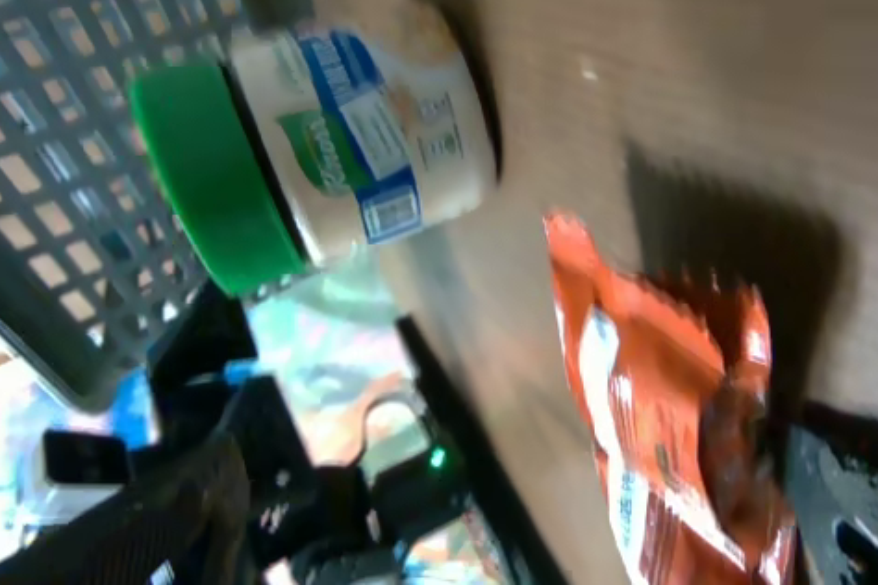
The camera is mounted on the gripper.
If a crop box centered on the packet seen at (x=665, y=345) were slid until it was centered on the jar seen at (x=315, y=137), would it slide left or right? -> left
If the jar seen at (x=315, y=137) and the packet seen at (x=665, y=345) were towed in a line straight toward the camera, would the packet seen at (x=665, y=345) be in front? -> yes
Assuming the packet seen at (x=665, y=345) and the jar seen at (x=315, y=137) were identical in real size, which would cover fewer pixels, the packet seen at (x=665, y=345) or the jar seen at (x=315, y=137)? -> the jar
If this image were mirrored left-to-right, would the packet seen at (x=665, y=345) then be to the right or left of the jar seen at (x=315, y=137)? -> left
